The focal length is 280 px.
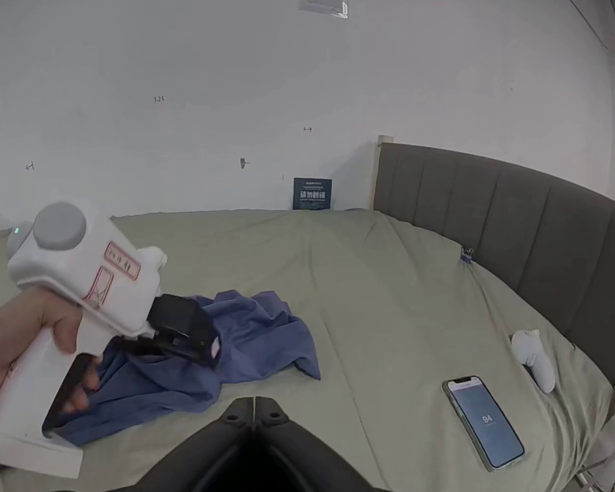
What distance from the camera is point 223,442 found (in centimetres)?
6.7

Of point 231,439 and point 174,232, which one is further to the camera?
point 174,232

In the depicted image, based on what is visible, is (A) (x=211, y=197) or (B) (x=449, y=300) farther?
(A) (x=211, y=197)

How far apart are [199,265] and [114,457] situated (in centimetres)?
43.4

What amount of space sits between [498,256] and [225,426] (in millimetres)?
733

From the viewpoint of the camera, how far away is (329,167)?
1.234 m

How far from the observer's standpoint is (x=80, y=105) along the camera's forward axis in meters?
0.801

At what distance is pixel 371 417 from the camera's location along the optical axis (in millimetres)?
275

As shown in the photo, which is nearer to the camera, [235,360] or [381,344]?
[235,360]

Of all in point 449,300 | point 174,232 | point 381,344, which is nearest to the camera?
point 381,344

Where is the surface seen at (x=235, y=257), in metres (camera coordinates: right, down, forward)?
(-0.161, 0.026, 0.618)

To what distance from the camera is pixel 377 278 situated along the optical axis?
0.585 m

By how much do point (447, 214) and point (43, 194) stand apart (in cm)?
157.1

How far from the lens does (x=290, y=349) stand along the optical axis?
13.38 inches

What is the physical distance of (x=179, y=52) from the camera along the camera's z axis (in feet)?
2.873

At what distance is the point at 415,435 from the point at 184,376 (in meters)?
0.272

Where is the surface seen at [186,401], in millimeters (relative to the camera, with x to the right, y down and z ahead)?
(-126, 168, 250)

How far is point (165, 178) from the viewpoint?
102.9cm

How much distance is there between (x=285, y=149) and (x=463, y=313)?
3.058 feet

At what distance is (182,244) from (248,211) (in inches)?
15.57

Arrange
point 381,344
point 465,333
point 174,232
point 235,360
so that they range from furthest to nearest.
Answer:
point 174,232
point 465,333
point 381,344
point 235,360

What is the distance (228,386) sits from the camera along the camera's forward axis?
0.956 feet

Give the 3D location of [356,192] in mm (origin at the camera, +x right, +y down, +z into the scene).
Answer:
(232, -254, 1312)
